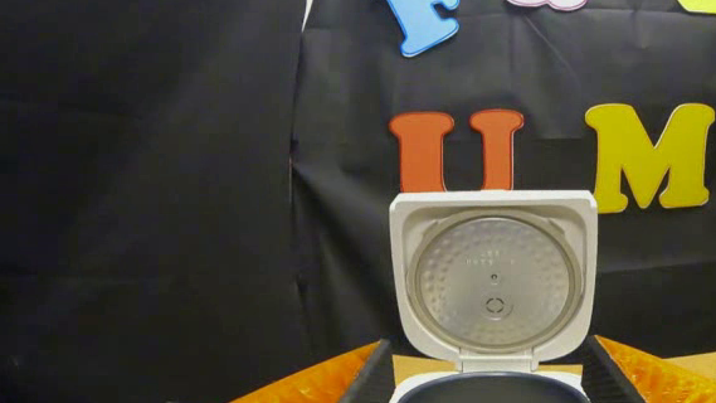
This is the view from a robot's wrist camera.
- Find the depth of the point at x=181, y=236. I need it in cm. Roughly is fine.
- 77 centimeters
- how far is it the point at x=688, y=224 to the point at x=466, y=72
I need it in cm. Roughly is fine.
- 67 centimeters
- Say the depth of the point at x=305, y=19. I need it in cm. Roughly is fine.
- 104 centimeters
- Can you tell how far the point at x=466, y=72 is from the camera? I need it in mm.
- 885 millimeters
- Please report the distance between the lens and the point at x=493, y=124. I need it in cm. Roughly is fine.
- 86 centimeters
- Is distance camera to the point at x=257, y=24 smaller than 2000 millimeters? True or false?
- true
